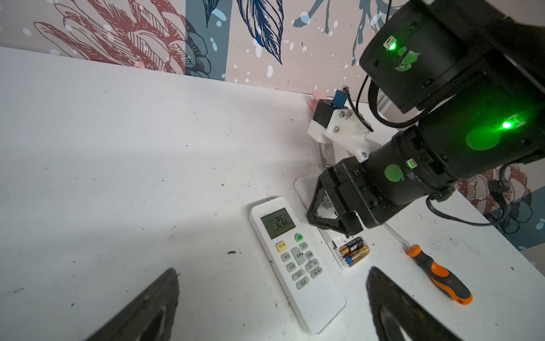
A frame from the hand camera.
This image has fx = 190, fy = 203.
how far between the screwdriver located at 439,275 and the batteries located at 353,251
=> 5.1 inches
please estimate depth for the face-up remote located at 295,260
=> 8.2 inches
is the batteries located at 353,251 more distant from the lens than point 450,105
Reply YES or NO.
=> YES
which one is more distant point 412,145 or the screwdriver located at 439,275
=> the screwdriver located at 439,275
